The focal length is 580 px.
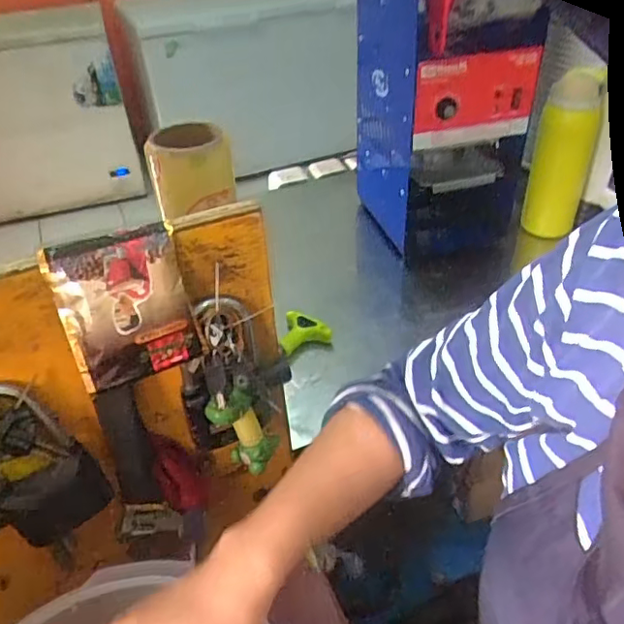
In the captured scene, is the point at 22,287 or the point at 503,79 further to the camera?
the point at 503,79

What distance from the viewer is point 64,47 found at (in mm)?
2527

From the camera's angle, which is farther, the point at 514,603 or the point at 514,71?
the point at 514,71

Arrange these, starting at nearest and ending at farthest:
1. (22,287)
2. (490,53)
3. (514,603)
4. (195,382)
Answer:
(514,603), (22,287), (195,382), (490,53)

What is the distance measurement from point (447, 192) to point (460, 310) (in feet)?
0.759

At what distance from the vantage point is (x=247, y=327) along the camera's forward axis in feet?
1.483

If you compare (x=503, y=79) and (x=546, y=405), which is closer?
(x=546, y=405)

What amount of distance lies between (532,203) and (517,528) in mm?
792

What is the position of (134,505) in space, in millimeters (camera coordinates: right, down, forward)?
(-150, 163, 485)

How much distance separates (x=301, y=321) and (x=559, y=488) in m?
0.586

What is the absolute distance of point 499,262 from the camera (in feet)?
3.394

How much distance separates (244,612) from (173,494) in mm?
227

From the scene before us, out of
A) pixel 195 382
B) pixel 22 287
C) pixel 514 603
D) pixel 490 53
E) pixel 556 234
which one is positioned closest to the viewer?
pixel 514 603

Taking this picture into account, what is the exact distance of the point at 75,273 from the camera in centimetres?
37.5

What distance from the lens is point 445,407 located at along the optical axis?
394mm

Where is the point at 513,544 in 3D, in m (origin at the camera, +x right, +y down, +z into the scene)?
(0.103, 0.119, 0.296)

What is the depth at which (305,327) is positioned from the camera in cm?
83.5

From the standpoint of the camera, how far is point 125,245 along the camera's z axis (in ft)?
1.253

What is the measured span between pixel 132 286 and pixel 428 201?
63.8 cm

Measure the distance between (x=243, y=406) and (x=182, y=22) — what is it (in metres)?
2.621

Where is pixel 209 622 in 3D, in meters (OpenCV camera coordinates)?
(-0.050, 0.153, 0.285)

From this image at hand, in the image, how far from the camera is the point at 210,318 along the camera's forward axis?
42.5 centimetres

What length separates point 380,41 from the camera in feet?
2.970
